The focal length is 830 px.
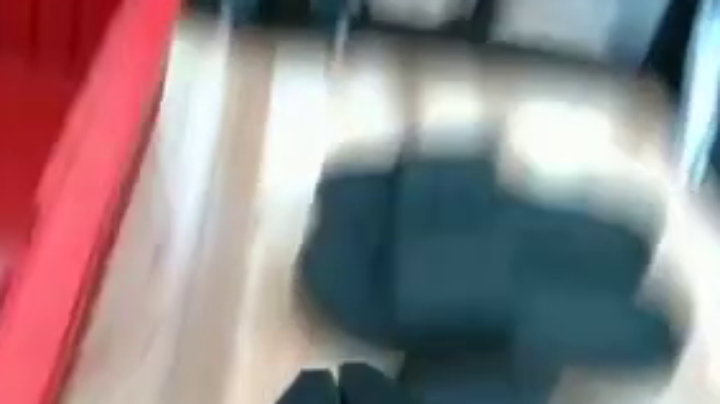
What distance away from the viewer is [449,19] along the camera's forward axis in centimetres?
83.0

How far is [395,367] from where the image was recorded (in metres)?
0.486

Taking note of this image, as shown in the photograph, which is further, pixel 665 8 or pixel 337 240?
pixel 665 8

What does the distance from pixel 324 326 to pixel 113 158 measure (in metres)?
0.251

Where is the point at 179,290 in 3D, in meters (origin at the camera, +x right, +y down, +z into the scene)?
(-0.113, 0.056, 0.503)

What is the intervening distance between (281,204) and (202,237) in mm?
71

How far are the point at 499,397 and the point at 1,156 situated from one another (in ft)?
1.223

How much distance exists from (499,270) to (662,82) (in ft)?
1.400

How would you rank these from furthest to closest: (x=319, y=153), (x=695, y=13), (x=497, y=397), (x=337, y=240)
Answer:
(x=695, y=13) → (x=319, y=153) → (x=337, y=240) → (x=497, y=397)

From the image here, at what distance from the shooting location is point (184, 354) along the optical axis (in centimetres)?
46.4

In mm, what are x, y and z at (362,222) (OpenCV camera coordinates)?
(0, 15, 574)

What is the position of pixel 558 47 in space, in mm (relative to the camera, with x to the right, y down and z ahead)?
(197, -156, 876)

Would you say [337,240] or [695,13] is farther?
[695,13]

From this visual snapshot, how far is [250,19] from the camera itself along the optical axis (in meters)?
0.784

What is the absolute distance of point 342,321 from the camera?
1.601 feet

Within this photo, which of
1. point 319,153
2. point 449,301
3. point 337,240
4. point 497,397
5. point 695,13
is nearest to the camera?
point 497,397

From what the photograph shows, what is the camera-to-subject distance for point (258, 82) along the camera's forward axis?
2.366 feet

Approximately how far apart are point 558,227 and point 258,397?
26.9cm

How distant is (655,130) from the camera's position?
0.809 meters

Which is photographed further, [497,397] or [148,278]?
[148,278]

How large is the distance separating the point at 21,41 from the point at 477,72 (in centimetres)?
42.4

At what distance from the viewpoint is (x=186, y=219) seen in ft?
1.831

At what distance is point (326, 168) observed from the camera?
2.089 feet
